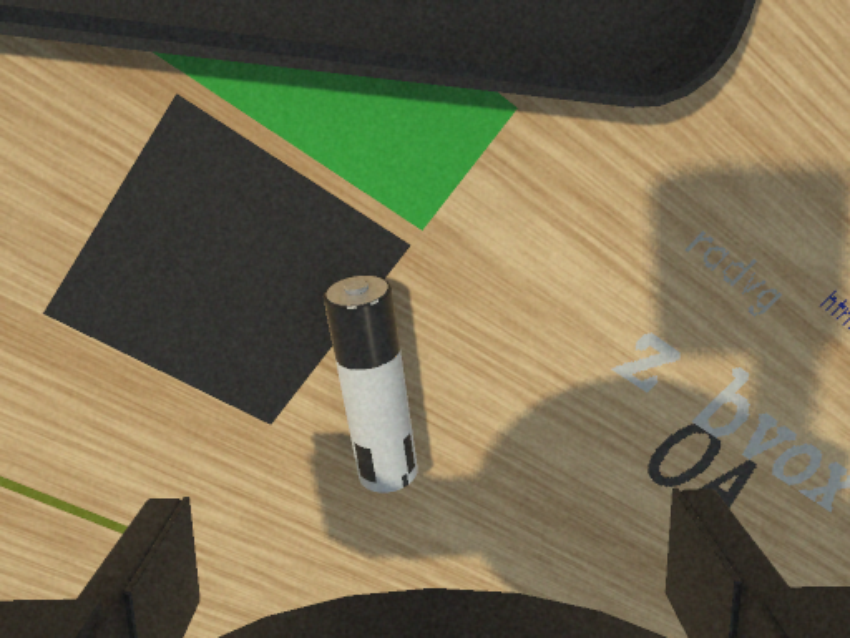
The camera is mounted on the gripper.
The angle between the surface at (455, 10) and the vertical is 90°.
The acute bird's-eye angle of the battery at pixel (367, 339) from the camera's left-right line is 84°.
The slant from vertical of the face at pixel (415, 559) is 90°.
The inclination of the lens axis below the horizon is 60°.
